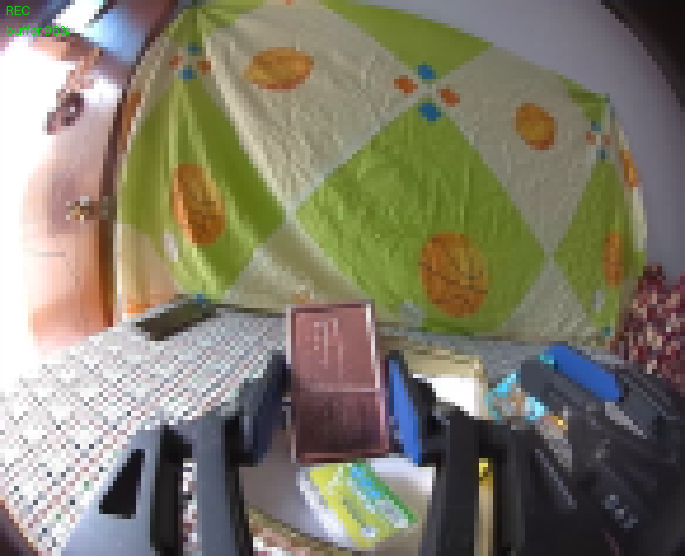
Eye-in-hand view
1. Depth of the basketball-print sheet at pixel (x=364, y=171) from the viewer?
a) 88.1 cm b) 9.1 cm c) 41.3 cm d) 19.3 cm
c
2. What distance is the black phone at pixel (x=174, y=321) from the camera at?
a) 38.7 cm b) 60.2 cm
a
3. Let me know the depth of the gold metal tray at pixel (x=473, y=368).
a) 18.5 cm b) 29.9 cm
b
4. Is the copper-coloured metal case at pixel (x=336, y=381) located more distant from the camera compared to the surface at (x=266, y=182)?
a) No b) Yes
a
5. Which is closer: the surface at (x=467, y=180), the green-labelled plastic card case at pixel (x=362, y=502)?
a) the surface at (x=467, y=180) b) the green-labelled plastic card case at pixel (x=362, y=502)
b
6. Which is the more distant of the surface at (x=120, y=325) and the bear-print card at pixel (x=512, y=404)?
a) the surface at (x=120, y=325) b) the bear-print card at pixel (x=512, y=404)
a
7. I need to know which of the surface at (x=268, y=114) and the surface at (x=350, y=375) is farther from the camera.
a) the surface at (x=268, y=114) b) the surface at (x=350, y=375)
a
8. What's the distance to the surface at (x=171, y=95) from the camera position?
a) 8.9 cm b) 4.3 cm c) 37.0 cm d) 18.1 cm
c
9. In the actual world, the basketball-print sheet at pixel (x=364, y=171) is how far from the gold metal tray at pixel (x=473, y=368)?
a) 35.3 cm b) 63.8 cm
a
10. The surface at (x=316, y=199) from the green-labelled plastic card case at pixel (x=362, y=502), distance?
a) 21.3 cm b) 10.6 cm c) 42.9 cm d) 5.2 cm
c
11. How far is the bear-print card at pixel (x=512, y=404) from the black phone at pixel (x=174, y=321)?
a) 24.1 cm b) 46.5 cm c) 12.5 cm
b
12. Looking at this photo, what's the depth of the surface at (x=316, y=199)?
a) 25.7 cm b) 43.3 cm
b
